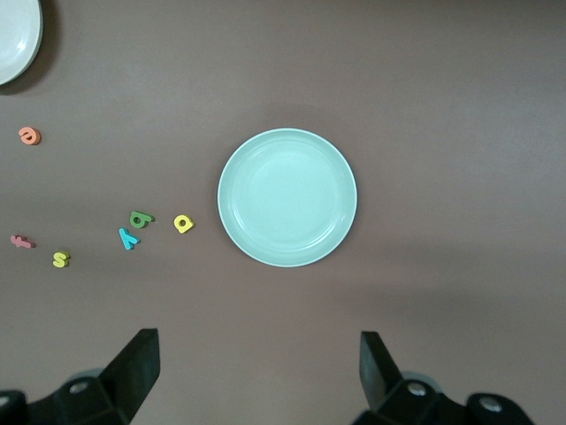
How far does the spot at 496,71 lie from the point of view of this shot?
46.7 cm.
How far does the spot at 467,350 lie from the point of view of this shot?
53.4 cm.
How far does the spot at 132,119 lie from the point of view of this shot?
50.3 cm.
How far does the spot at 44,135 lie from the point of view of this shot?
51.4 cm.
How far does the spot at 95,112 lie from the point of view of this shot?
50.4 cm.
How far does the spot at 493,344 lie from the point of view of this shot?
53.1 cm.
